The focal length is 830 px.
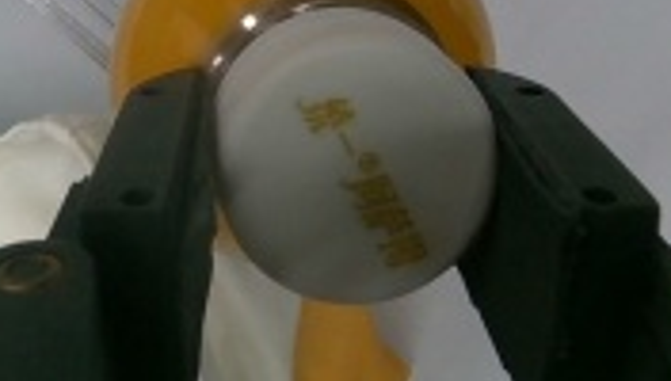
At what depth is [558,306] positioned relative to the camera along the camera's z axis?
8.1cm

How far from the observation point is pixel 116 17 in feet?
0.85

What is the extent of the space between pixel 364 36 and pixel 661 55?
0.23 meters

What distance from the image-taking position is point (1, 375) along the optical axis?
0.06 meters

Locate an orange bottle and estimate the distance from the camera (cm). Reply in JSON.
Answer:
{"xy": [356, 173], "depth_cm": 9.1}

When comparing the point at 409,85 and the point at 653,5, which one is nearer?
the point at 409,85

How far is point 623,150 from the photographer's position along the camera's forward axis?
0.29 metres

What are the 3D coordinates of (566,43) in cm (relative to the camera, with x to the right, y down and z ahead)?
(7.6, -5.0, 28.0)

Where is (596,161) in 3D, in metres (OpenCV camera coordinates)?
(0.026, -0.003, 0.086)

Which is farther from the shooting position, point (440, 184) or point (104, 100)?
point (104, 100)

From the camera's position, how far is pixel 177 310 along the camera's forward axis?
0.250 ft

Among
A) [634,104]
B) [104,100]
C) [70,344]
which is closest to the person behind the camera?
[70,344]

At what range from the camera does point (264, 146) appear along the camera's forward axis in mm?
89

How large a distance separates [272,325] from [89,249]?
145mm

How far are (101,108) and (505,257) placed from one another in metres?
0.20

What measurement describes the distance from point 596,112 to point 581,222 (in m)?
0.22

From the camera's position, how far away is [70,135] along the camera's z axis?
0.18m

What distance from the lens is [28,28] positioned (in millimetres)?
256
